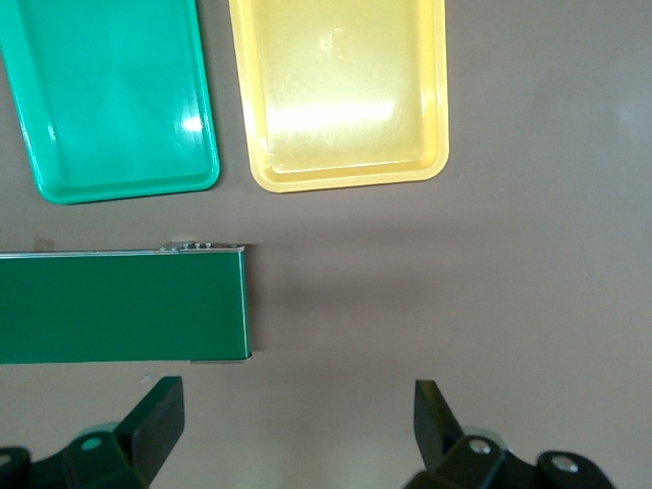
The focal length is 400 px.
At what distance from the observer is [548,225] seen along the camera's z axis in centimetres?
56.9

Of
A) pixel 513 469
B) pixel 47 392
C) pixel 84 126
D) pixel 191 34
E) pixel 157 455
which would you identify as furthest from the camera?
pixel 47 392

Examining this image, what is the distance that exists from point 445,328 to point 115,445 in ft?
1.81

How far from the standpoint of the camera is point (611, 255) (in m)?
0.58

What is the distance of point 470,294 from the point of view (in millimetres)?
590

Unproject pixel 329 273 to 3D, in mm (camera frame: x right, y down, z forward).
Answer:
(1, 40, 581)

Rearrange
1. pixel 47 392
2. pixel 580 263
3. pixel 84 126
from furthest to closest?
1. pixel 47 392
2. pixel 580 263
3. pixel 84 126

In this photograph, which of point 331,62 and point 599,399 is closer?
point 331,62

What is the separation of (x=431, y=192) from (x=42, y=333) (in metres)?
0.57

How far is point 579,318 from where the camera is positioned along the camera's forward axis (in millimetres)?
599

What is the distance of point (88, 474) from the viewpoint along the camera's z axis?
0.10 metres

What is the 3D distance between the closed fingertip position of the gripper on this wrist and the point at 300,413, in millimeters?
511

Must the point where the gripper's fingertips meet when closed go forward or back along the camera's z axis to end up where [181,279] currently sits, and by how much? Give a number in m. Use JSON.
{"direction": "forward", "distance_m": 0.350}

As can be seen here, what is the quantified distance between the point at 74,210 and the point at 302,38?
0.40 metres

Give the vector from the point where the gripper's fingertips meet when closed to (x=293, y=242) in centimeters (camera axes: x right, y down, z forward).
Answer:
(-3.9, -6.4, 40.8)

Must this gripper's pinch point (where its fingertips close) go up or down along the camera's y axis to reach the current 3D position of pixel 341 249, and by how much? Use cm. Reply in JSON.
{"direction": "up", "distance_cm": 5.6}

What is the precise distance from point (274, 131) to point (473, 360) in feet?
1.49

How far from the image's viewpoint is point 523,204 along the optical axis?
0.56 meters

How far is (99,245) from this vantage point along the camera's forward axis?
1.873 ft

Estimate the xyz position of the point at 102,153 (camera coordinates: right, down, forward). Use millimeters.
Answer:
(-314, -129, 543)

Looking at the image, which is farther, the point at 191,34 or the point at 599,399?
the point at 599,399

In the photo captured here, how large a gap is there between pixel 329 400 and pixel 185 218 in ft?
1.17

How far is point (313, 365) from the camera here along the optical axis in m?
0.61

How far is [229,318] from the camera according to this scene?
52.6 cm

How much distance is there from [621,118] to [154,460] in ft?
2.18

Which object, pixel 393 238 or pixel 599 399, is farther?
pixel 599 399

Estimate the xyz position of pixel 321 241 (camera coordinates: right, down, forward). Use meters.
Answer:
(-0.010, -0.006, 0.571)
